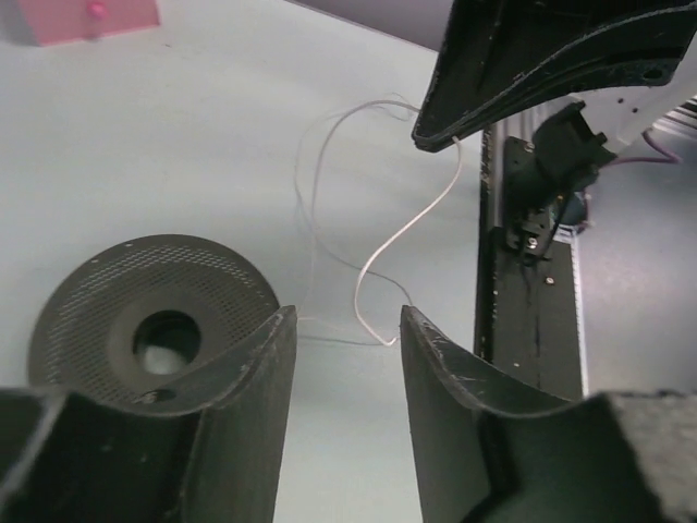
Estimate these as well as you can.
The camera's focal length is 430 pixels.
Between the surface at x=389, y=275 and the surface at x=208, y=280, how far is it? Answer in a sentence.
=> The actual distance between the surface at x=208, y=280 and the surface at x=389, y=275 is close to 21.5 cm.
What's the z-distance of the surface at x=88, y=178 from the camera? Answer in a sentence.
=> The depth of the surface at x=88, y=178 is 46.5 cm.
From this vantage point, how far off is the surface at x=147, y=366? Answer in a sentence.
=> The surface at x=147, y=366 has a depth from the camera of 40.0 cm.
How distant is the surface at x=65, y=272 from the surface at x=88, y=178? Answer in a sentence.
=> The surface at x=65, y=272 lies at a distance from the surface at x=88, y=178 of about 11.3 cm.
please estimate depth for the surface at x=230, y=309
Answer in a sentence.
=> From where the picture was taken, the surface at x=230, y=309 is about 37.9 cm away.
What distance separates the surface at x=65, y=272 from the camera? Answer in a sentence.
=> The scene depth at the surface at x=65, y=272 is 41.9 cm.
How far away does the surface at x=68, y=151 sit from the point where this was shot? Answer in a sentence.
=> The z-distance from the camera to the surface at x=68, y=151 is 47.1 cm.
